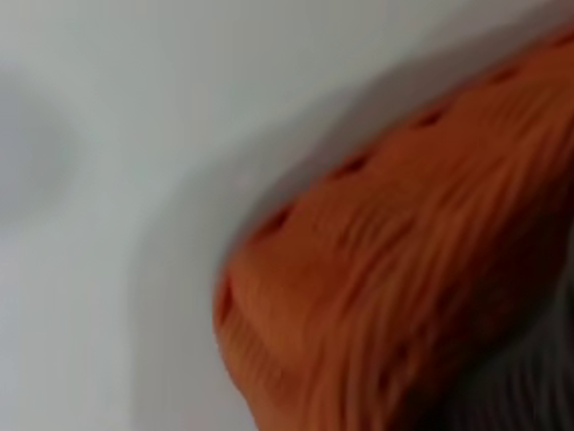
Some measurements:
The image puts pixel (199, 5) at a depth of 0.270 meters.
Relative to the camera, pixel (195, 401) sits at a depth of 0.304 meters.
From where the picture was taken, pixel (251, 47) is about 0.280 meters away.
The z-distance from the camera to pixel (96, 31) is 0.260 meters.
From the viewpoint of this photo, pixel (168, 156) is 0.279 meters away.
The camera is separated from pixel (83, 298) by 0.279 meters.
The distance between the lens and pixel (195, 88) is 0.276 meters.
